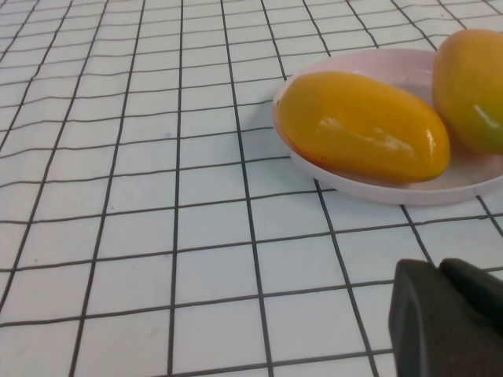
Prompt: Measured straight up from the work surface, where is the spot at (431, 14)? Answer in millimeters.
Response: Measured up from the work surface, the spot at (431, 14) is at 0 millimetres.

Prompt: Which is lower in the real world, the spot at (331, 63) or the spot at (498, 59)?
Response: Of the spot at (331, 63) and the spot at (498, 59), the spot at (331, 63) is lower.

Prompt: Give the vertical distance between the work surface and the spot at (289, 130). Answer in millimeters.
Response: Measured up from the work surface, the spot at (289, 130) is at 31 millimetres.

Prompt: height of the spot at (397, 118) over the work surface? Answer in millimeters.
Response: Relative to the work surface, the height of the spot at (397, 118) is 49 millimetres.

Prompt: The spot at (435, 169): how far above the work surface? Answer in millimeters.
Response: Relative to the work surface, the height of the spot at (435, 169) is 29 millimetres.

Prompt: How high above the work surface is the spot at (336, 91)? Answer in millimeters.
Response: The spot at (336, 91) is 55 millimetres above the work surface.

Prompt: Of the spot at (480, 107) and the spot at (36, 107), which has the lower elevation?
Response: The one that's lower is the spot at (36, 107).

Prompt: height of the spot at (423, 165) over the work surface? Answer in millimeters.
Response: Measured up from the work surface, the spot at (423, 165) is at 31 millimetres.

